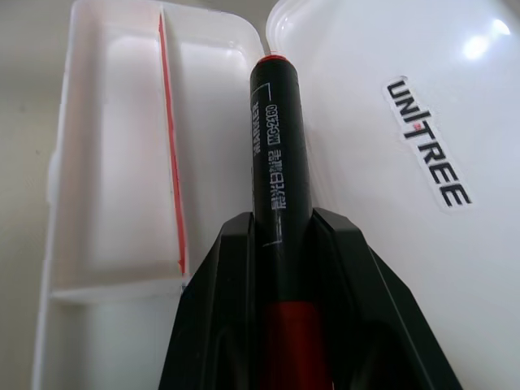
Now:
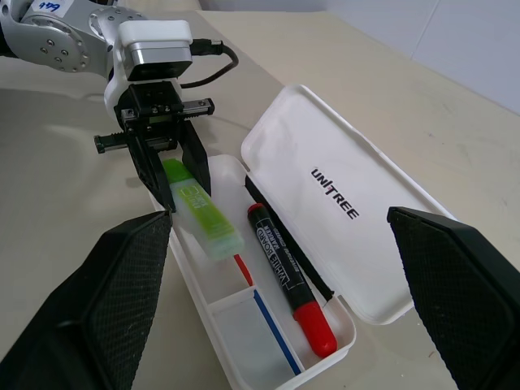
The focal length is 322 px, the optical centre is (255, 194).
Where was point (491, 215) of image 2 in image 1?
out of view
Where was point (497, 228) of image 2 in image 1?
out of view
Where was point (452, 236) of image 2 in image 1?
on the gripper
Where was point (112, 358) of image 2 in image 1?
on the gripper
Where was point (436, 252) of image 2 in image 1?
on the gripper
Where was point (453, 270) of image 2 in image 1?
on the gripper
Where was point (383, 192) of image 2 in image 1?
out of view
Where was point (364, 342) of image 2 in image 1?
out of view
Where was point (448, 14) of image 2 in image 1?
out of view
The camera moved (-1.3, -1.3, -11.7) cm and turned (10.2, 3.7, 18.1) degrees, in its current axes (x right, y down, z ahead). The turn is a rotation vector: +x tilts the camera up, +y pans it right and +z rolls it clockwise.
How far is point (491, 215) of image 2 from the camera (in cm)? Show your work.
In image 1: out of view, so can't triangulate
Depth ≈ 33.9 cm
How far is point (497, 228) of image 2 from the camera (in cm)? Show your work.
In image 1: out of view, so can't triangulate
Depth ≈ 32.6 cm
